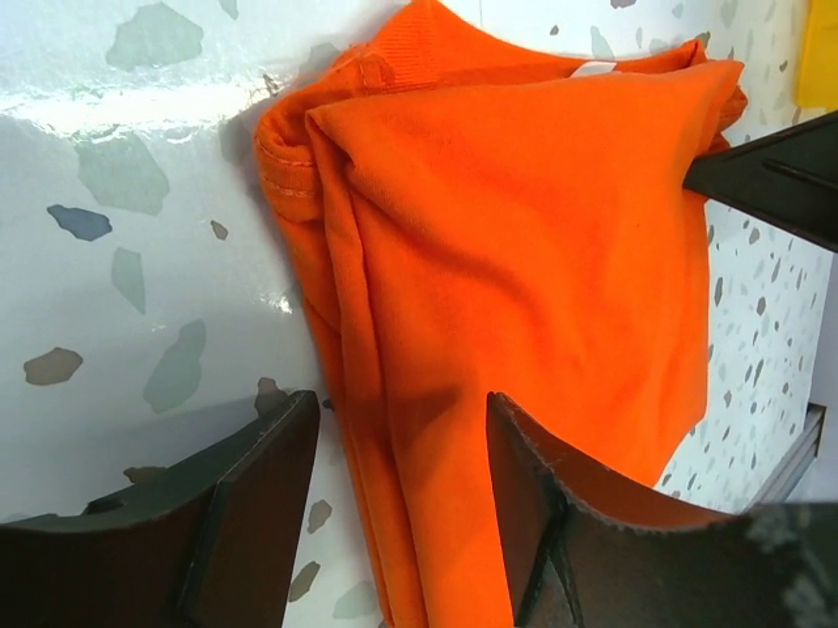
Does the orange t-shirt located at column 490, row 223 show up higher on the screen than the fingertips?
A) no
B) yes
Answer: B) yes
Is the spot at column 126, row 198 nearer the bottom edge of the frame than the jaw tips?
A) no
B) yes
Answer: A) no
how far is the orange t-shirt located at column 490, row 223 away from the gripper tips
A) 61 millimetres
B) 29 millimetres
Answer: A) 61 millimetres
